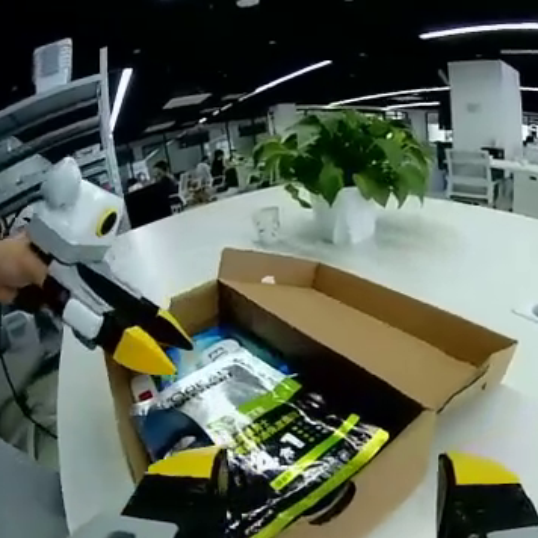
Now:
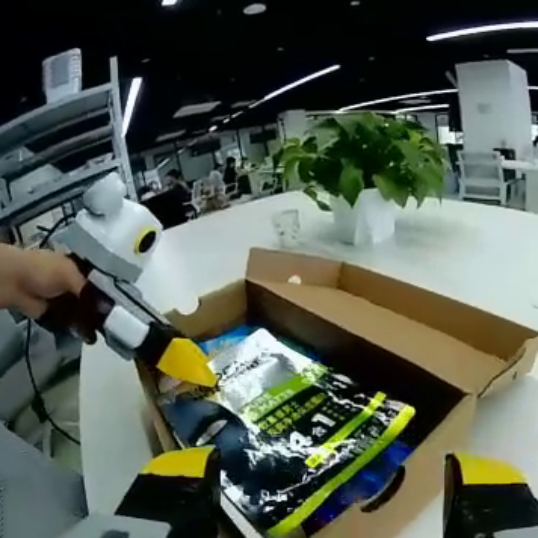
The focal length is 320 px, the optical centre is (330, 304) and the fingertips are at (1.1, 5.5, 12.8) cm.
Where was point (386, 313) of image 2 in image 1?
[359, 316]
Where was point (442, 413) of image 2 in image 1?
[399, 428]
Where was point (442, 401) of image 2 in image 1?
[402, 414]
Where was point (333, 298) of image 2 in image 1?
[306, 300]
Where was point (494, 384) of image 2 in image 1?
[456, 399]
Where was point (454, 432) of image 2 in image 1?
[411, 448]
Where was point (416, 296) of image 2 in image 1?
[390, 300]
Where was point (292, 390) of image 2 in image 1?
[262, 408]
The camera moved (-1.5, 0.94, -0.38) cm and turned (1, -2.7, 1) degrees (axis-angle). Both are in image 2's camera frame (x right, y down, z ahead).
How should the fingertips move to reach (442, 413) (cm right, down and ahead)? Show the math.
Same point in image 1: (399, 428)
Lens distortion: too large to triangulate
Depth by eye ≈ 18.4 cm
Right of the camera ≈ 7.0 cm
Down from the camera ≈ 6.8 cm
From the fingertips = (right, down, depth) - fingertips = (7.0, 6.8, 18.4) - (1.1, 5.5, 12.8) = (5.9, 1.3, 5.6) cm
Would the fingertips close on that exact spot? no
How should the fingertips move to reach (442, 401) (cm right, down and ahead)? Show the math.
Same point in image 1: (402, 414)
Lens distortion: too large to triangulate
Depth by eye ≈ 18.2 cm
Right of the camera ≈ 6.8 cm
Down from the camera ≈ 6.0 cm
From the fingertips = (right, down, depth) - fingertips = (6.8, 6.0, 18.2) - (1.1, 5.5, 12.8) = (5.7, 0.5, 5.4) cm
Would the fingertips close on that exact spot? no
